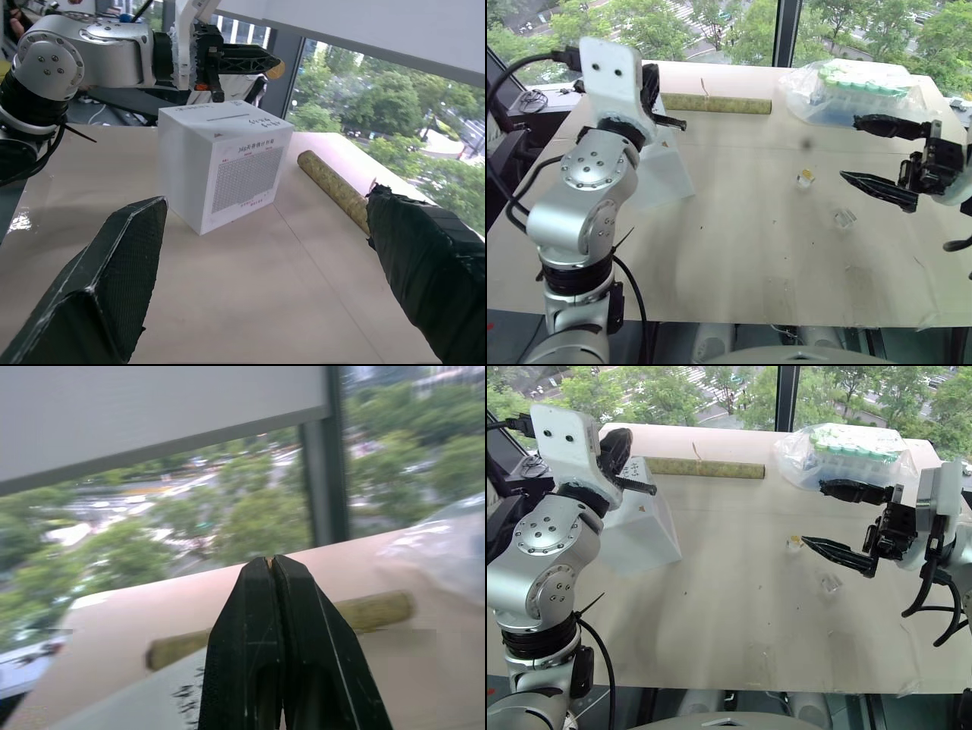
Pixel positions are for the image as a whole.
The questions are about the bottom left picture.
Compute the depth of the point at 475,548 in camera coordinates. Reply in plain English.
The camera sees the point at 475,548 at a depth of 37.1 cm.
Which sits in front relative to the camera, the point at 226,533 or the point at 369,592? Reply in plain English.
In the depth comparison of the point at 226,533 and the point at 369,592, the closer one is the point at 369,592.
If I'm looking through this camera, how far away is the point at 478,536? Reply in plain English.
The distance from the camera to the point at 478,536 comes out to 37.6 cm.
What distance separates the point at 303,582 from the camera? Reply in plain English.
Along the camera's viewing axis, the point at 303,582 is 7.8 cm out.
